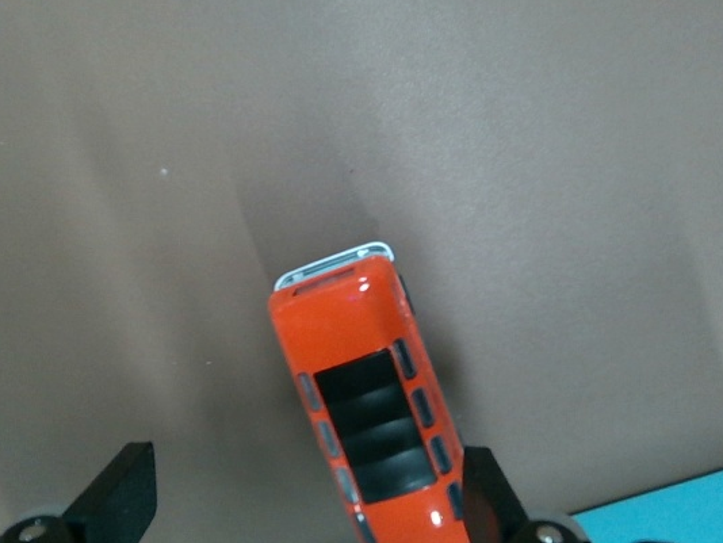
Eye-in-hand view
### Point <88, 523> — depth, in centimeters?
11.2 centimeters

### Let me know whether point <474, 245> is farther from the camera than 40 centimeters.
No

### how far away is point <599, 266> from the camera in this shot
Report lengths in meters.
0.224 meters

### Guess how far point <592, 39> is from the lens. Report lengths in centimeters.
21.3 centimeters

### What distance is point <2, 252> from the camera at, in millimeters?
228 millimeters

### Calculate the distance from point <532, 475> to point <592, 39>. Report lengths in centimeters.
18.8 centimeters

